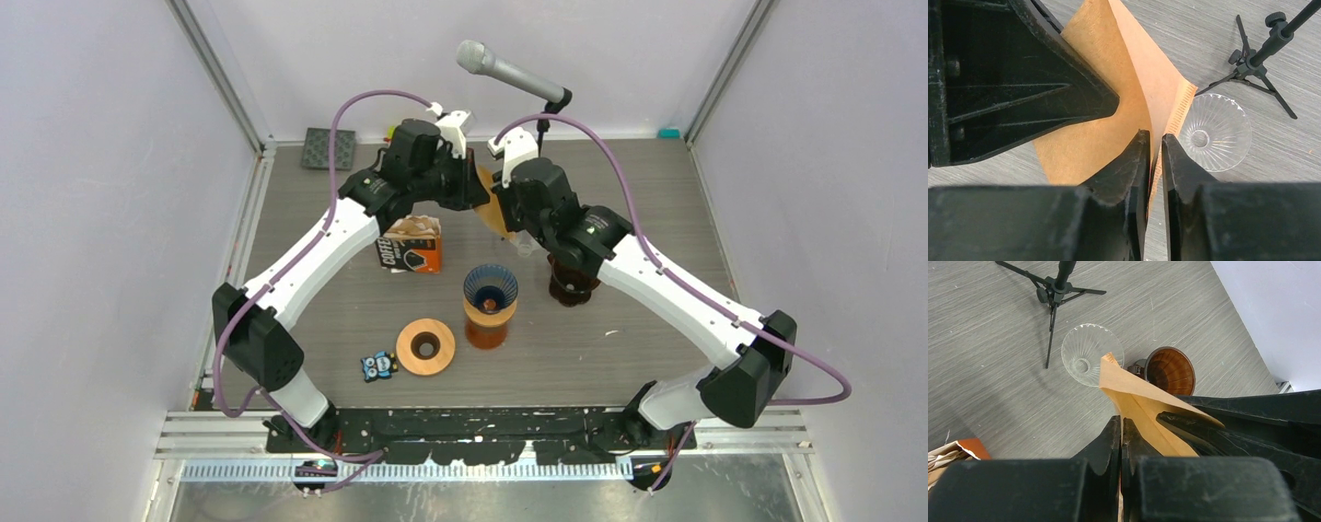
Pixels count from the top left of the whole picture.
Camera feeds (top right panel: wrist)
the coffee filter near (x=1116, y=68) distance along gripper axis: 1.9 centimeters
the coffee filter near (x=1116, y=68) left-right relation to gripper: left
